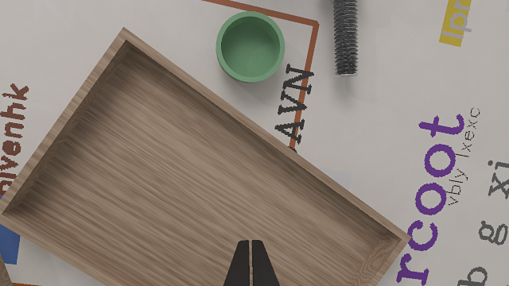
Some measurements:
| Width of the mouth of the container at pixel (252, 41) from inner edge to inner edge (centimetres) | 2.8 |
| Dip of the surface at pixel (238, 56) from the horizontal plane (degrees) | 0 |
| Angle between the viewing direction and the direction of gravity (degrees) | 10 |
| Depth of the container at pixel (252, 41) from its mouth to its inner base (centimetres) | 1.3 |
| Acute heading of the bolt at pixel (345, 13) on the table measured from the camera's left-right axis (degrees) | 87 |
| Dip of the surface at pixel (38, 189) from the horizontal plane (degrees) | 0 |
